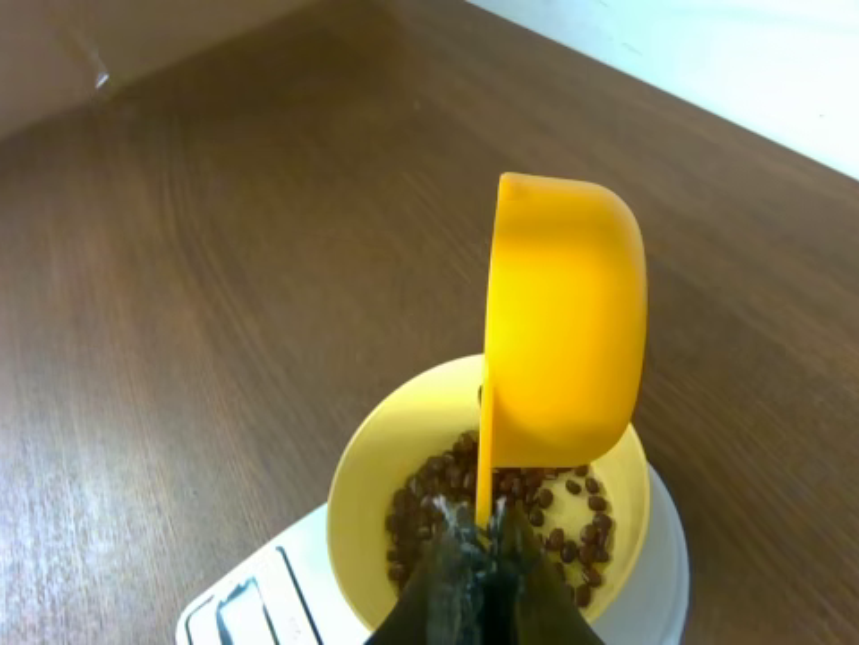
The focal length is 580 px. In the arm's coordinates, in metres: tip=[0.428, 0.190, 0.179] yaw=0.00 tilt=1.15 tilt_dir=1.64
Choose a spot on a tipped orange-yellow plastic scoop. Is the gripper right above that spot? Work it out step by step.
Tipped orange-yellow plastic scoop: pixel (564, 323)
Where the gripper would land: below the image
Gap right in the image ≈ 0.015 m
Gap up in the image ≈ 0.030 m
Image right, in the arm's axes = (cos(yaw), sin(yaw)) = (cos(0.00), sin(0.00)) = (1.000, 0.000)
Image up, in the arm's axes = (-sin(yaw), cos(yaw)) = (0.000, 1.000)
Move = gap right × image right + gap up × image up = 0.015 × (1.000, 0.000) + 0.030 × (0.000, 1.000) = (0.015, 0.030) m
New position = tip + move = (0.428, 0.190) + (0.015, 0.030) = (0.443, 0.220) m
Length of the move = √(0.015² + 0.030²) = 0.034 m
Lined up (within 0.02 m)? 0.034 ≥ 0.02, so no
